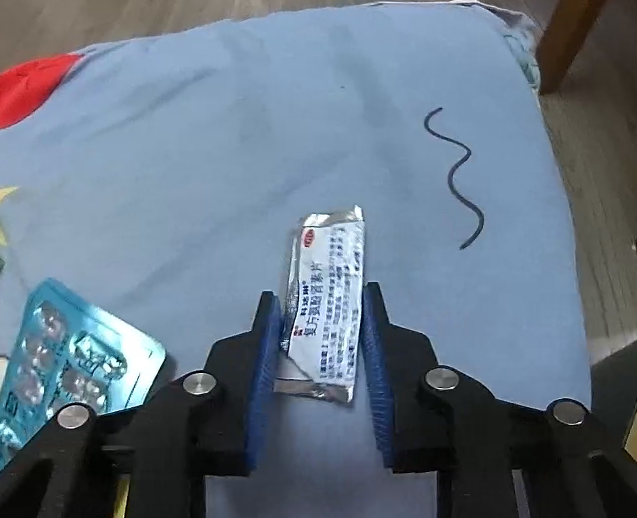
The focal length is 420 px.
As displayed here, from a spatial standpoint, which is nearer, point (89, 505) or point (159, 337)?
point (89, 505)

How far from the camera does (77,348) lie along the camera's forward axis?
0.124 meters

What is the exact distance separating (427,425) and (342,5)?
63.0 centimetres

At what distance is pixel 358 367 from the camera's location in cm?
12.0

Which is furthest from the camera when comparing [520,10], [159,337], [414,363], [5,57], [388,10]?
[5,57]

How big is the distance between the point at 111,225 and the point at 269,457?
0.353 feet

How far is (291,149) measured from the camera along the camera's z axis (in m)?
0.154

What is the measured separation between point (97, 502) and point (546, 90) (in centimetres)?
54.7

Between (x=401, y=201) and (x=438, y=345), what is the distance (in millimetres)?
49

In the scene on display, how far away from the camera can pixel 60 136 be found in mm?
183

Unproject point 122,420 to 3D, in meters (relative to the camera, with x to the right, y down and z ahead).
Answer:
(-0.040, 0.035, 0.076)

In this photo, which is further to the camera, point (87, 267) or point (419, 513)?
point (87, 267)

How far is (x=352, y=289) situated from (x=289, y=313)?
0.020 m

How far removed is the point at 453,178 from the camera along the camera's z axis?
13.6 centimetres

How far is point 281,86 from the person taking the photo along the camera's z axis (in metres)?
0.167

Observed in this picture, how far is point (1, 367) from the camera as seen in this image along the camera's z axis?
14.1 cm

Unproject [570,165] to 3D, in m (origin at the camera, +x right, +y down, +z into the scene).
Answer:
(0.279, -0.094, 0.397)

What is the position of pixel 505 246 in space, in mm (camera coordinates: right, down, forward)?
(60, -3, 126)

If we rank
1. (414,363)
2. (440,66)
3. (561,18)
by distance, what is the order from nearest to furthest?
(414,363) < (440,66) < (561,18)

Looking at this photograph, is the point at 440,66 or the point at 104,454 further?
the point at 440,66

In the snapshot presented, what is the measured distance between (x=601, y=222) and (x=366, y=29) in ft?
1.128

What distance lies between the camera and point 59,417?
0.068 m

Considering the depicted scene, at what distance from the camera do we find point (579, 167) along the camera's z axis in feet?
1.294
